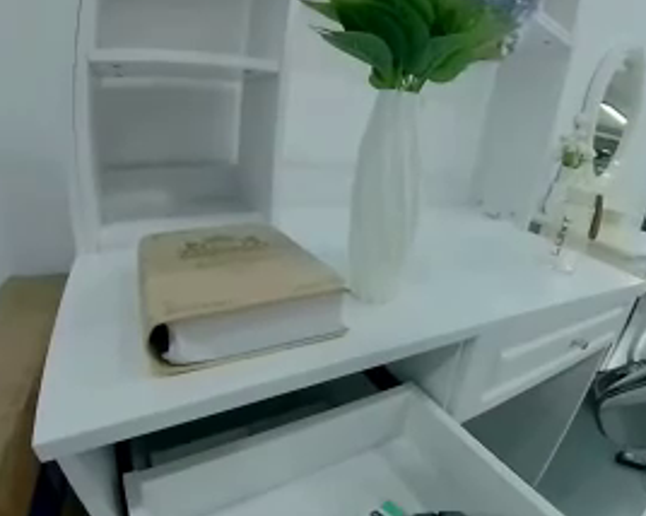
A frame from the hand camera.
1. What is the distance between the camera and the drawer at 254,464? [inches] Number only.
13.6
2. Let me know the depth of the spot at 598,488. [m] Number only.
0.887
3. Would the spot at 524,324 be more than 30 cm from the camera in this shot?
yep
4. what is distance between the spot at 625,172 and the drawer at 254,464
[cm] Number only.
230.5
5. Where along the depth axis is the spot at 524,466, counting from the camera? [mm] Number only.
932
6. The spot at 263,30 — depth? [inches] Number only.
23.9
